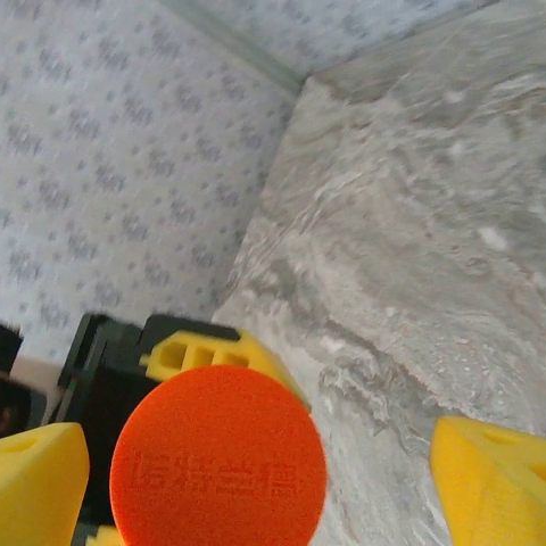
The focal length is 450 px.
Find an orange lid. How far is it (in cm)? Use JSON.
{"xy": [218, 463], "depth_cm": 9.8}
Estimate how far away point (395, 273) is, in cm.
44.6
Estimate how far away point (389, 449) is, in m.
0.383
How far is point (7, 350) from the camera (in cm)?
14.5
